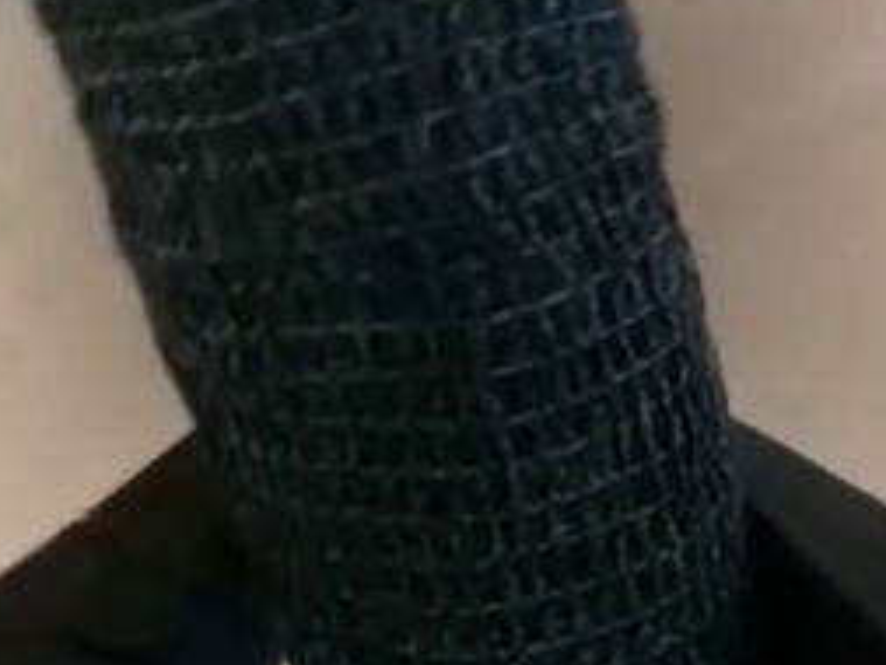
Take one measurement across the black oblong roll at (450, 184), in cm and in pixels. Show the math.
Physical size: about 3.5 cm
Edges: (132, 260), (657, 136)
Size in pixels = sqrt((657 - 132)^2 + (260 - 136)^2) = 539 px
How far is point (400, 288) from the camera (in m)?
0.068
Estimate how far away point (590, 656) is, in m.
0.072
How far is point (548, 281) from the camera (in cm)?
6.9
